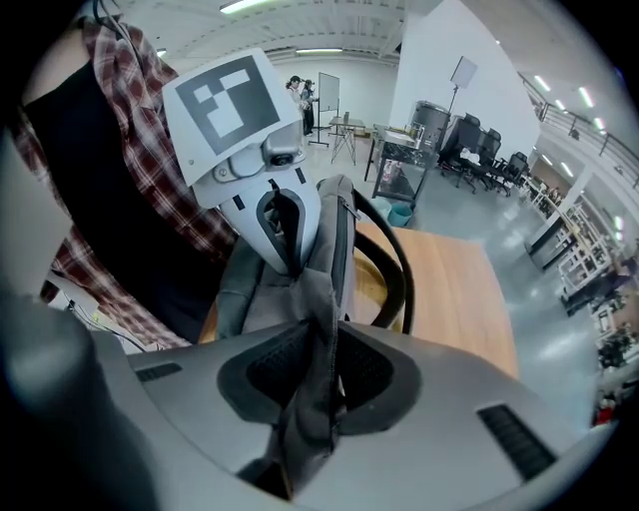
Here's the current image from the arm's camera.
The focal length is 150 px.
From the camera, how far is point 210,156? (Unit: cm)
7.3 cm or so.
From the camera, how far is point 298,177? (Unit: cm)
13.9 cm or so.
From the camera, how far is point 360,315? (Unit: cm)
36.9 cm or so.
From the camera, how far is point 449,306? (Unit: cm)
36.8 cm or so.
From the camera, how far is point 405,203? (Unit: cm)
151.8 cm or so.
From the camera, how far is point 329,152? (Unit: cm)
298.2 cm or so.
